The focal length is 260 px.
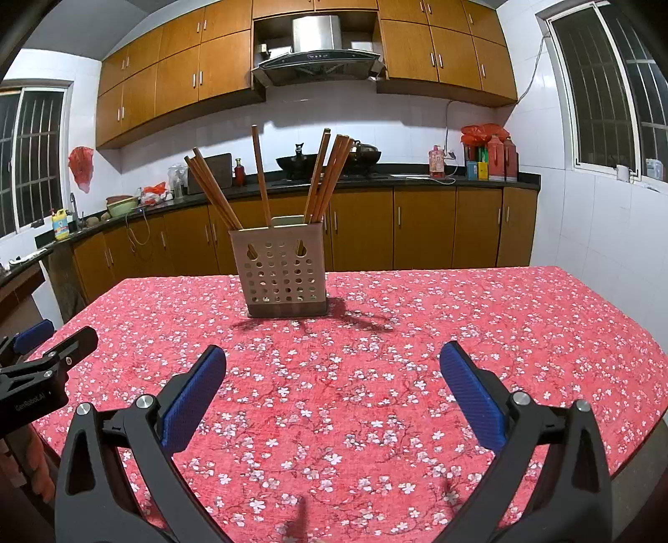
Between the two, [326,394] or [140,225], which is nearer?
[326,394]

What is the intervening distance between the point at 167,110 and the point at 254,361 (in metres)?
2.045

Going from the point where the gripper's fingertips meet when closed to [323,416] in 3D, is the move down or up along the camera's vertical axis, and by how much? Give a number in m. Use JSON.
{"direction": "down", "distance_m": 0.103}

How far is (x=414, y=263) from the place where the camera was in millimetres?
1609

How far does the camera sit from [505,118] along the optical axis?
156.6cm

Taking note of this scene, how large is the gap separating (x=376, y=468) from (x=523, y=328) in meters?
0.299

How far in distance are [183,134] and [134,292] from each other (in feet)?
6.441

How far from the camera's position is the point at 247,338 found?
34.3cm

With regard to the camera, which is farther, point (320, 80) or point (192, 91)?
point (320, 80)

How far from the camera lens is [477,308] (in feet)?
1.243

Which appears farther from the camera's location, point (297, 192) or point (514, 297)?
point (297, 192)

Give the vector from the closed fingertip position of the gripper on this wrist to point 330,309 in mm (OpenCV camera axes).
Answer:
(-7, 25, 278)

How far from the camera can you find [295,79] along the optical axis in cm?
155.1

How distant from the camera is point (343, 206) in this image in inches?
57.74

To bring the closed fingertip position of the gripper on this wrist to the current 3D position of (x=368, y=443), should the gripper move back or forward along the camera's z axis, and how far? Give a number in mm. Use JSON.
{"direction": "forward", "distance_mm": 58}

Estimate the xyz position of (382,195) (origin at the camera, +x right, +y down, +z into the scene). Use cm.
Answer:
(28.7, -44.3, 144.3)

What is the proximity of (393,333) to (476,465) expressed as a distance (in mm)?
214

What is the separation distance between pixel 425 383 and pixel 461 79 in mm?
2018

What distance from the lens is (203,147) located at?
1.807 metres

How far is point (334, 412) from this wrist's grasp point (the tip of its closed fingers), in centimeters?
13.7

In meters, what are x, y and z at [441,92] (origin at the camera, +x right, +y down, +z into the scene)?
(0.852, -1.404, 1.535)

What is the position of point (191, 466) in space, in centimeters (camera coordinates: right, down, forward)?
(-12.6, 17.4, 15.3)

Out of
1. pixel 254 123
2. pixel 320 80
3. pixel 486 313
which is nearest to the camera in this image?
pixel 486 313

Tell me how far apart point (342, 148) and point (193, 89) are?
186.4 centimetres

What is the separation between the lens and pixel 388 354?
298 mm

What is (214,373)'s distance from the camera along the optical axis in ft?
0.321

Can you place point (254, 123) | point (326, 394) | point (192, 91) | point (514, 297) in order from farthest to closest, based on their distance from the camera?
1. point (254, 123)
2. point (192, 91)
3. point (514, 297)
4. point (326, 394)
